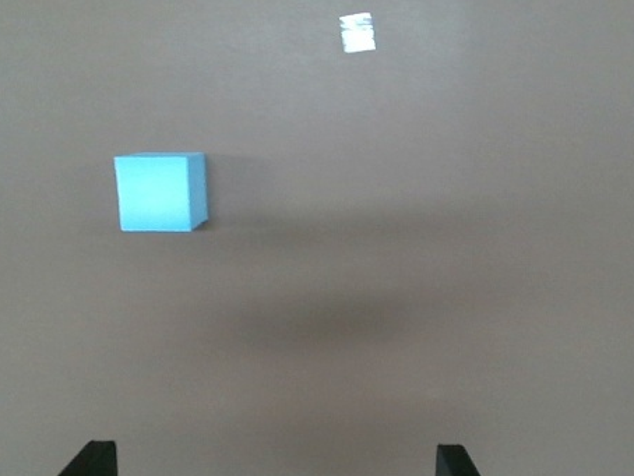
1. Tell me the width of the blue block @ column 161, row 187 in the real world. (Unit: millimetres) Use a full sentence.
To fit around the blue block @ column 161, row 187, the fingers should spread 73mm.
